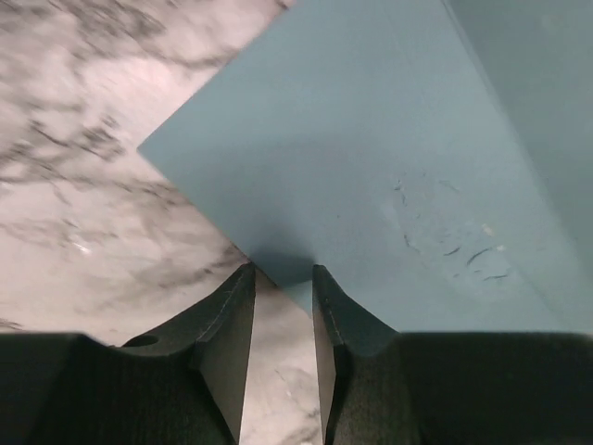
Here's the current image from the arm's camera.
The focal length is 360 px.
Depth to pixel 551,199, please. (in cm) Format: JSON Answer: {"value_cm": 16.2}
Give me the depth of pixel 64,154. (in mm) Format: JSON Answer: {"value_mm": 124}
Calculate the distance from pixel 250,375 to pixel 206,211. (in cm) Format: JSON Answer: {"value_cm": 8.8}
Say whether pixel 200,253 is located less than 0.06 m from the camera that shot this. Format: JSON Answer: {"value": false}
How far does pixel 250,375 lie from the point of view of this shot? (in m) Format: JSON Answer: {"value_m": 0.177}
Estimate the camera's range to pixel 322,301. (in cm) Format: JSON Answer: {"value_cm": 10.5}
